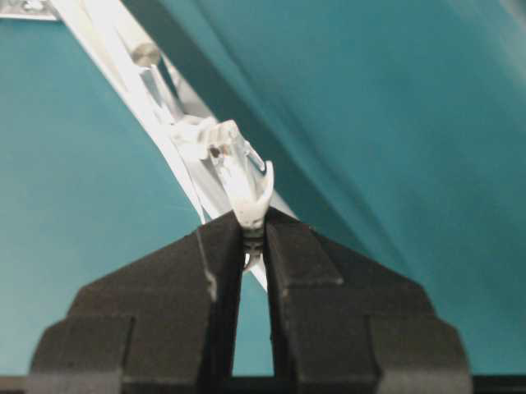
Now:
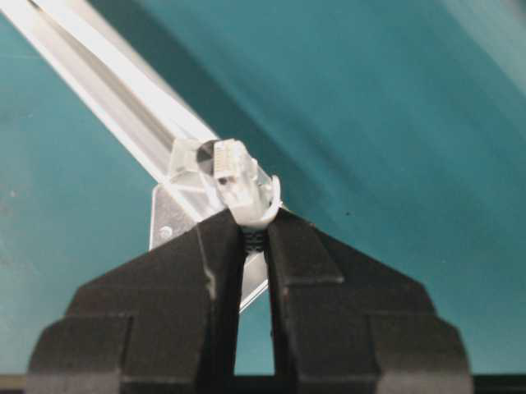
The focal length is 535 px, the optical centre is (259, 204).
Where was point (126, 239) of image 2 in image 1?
out of view
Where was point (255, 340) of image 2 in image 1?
out of view
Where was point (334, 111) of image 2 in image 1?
[481, 309]
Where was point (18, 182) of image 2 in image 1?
hidden
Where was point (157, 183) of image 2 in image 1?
hidden
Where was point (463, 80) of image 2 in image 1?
out of view
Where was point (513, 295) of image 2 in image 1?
out of view
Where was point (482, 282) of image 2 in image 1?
out of view
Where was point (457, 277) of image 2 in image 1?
out of view
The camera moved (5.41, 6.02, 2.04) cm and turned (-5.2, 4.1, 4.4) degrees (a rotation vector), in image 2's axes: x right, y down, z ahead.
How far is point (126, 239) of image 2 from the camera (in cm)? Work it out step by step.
Match in image 1: out of view, so can't triangulate
Depth ~ 22.6 cm
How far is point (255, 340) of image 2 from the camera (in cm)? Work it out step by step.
Match in image 1: out of view, so can't triangulate
Depth ~ 21.8 cm
